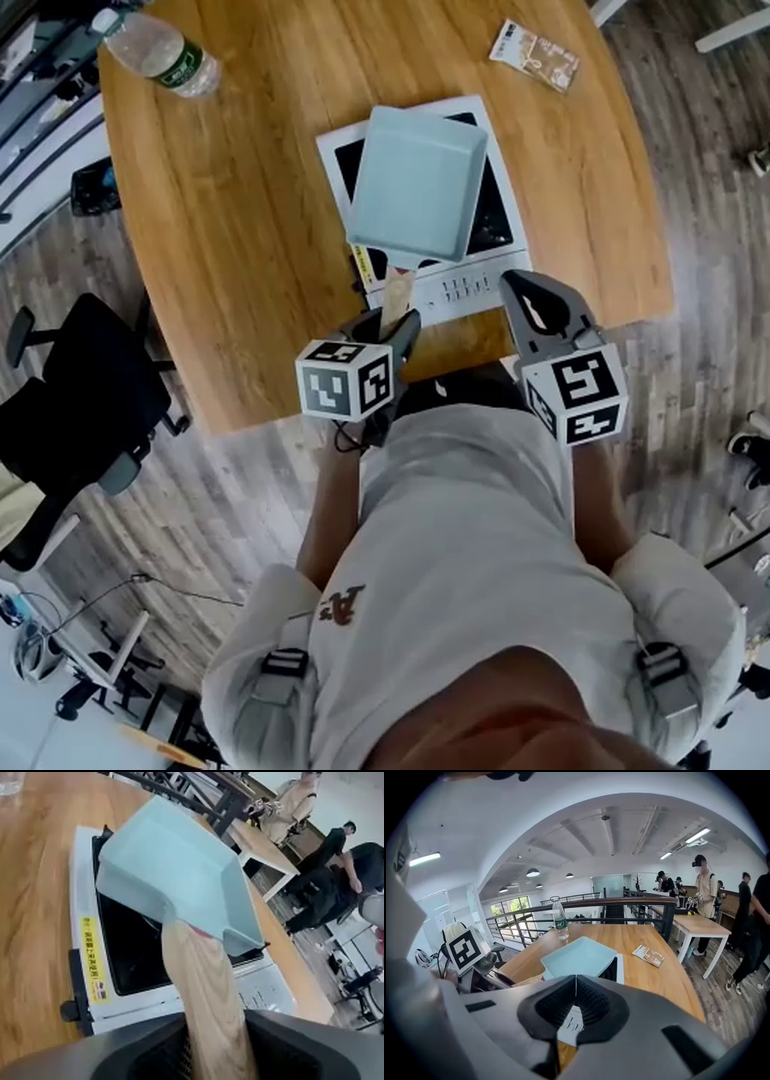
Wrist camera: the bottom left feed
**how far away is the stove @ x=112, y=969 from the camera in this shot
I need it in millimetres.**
156 mm

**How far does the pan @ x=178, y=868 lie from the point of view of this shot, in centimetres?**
23.1 cm

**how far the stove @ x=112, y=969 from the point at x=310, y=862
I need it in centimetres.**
355.9 cm

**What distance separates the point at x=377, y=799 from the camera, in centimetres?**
237.3 cm

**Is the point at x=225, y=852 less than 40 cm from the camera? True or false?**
True

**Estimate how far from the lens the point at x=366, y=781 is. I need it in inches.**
95.1 in

